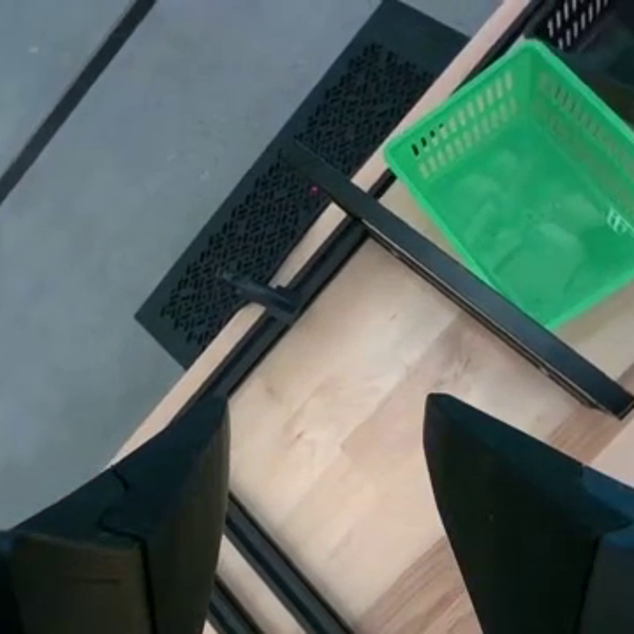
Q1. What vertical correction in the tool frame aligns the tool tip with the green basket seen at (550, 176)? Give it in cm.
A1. Go 1.7 centimetres up.

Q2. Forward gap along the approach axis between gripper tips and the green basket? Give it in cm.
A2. 29.7 centimetres or so.

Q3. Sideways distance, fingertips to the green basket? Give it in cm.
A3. For the green basket: 17.5 centimetres right.

